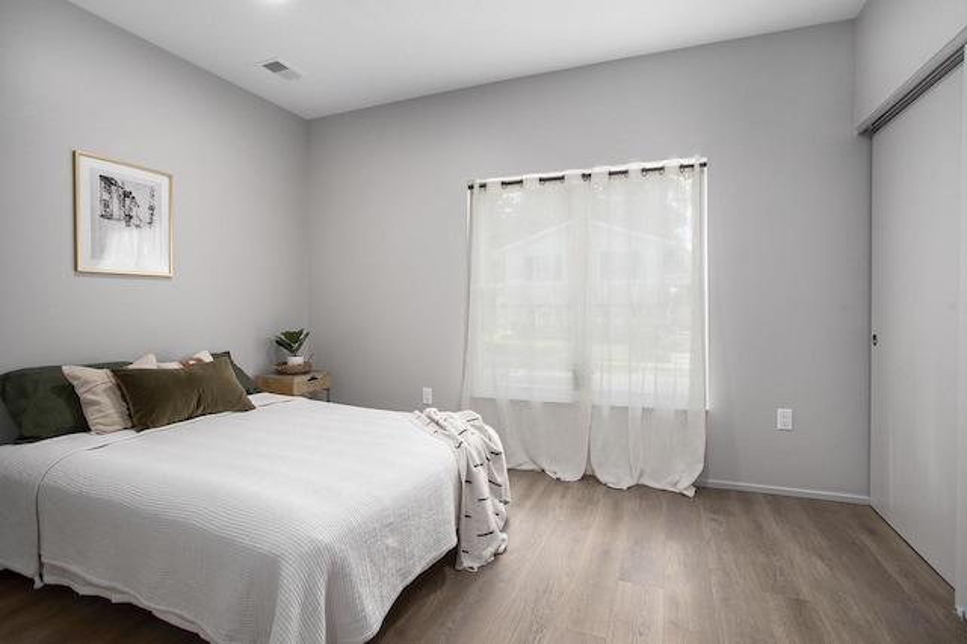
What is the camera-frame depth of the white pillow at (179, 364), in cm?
301.2
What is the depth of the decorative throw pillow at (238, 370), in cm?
334.0
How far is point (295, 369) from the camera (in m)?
3.807
